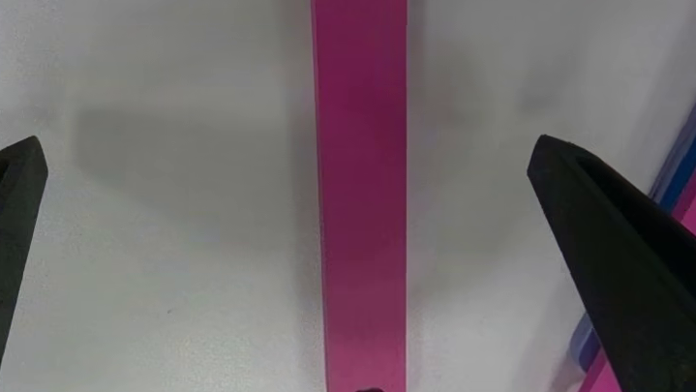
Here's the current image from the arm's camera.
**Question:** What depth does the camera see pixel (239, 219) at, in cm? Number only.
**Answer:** 13.7

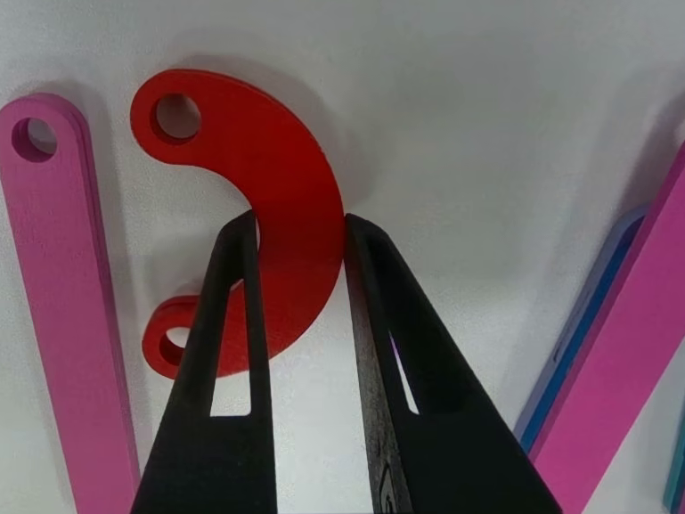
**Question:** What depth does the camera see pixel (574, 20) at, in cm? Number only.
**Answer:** 11.9

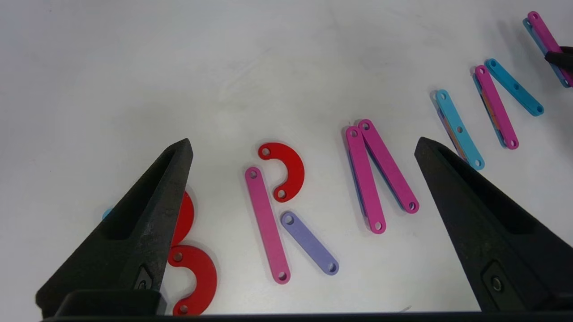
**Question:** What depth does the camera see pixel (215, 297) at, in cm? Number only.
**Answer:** 29.2

